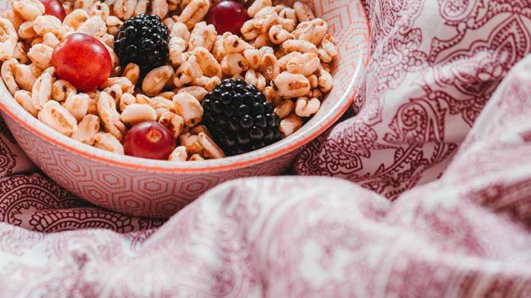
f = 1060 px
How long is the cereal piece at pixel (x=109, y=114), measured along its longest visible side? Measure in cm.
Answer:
1.6 cm
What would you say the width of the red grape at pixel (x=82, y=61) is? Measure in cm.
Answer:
1.9 cm
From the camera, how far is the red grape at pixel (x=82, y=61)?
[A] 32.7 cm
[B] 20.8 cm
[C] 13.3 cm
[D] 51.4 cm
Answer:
A
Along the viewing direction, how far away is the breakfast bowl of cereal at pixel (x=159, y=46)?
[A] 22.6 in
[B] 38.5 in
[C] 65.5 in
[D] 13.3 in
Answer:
D
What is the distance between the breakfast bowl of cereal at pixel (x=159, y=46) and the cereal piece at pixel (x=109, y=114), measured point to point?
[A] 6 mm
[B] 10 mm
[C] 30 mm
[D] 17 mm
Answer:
C
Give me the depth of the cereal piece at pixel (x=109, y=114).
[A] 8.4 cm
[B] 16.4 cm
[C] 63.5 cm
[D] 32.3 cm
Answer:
D
